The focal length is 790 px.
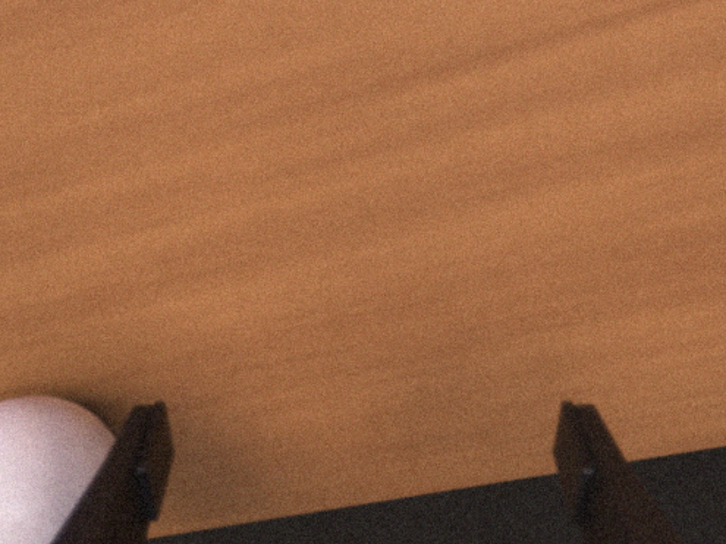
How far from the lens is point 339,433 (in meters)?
0.181

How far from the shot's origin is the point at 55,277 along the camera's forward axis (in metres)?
0.158

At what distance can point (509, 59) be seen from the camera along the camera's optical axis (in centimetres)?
12.9

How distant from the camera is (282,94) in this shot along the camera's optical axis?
0.438 feet

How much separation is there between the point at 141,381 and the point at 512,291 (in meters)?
0.082

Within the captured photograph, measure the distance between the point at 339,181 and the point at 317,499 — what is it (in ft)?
0.291

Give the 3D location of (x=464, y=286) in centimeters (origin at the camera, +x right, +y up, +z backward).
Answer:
(2.0, -0.3, -15.6)

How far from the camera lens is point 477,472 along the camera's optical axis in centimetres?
18.7

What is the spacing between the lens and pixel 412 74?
0.430 feet

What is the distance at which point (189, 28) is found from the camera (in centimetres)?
12.7

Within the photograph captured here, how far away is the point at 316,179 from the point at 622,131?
0.054 meters

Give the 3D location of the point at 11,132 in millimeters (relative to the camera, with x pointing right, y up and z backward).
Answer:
(-63, 25, -139)

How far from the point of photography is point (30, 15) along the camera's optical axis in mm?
126
